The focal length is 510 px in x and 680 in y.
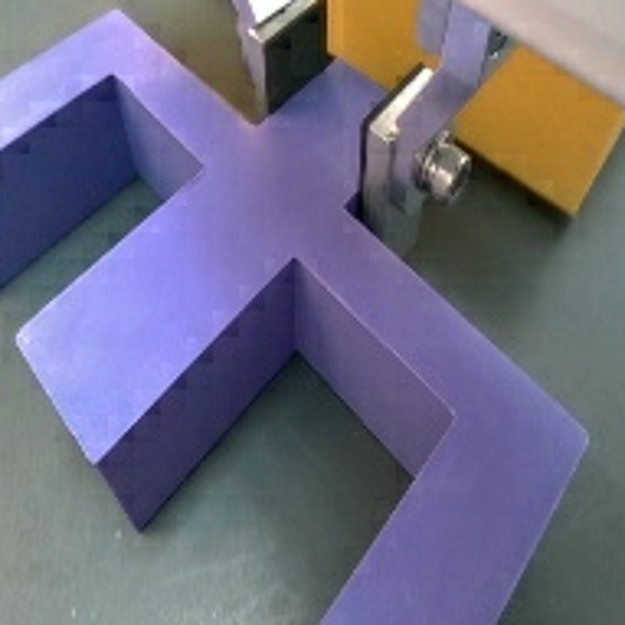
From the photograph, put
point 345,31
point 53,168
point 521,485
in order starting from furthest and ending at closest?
point 345,31 > point 53,168 > point 521,485

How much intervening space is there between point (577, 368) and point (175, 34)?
0.171 m

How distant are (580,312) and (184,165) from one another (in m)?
0.118

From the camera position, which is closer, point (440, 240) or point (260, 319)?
point (260, 319)

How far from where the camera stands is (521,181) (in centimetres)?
16.0

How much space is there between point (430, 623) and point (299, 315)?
0.067 m

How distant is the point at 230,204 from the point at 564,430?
0.087m

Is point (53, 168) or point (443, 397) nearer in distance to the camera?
point (443, 397)

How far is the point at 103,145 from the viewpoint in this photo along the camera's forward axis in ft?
0.549

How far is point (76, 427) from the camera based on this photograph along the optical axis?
0.104 m

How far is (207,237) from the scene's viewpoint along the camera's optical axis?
0.127 metres

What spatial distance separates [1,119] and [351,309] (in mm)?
111

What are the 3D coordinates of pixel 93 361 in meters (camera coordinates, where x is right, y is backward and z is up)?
(-0.048, -0.111, -0.008)

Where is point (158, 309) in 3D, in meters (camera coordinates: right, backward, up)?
(-0.035, -0.117, 0.001)

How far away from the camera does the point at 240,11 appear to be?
5.47 inches

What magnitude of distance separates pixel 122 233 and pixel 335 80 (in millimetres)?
78

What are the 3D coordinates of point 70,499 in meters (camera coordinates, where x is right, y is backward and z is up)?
(-0.057, -0.120, -0.033)

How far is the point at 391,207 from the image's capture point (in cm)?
13.5

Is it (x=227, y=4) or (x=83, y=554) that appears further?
(x=227, y=4)

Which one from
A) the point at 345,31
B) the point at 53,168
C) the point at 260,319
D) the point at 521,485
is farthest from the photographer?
the point at 345,31

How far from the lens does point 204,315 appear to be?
11.7 cm

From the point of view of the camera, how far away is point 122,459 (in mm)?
108

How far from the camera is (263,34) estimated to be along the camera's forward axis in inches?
5.34
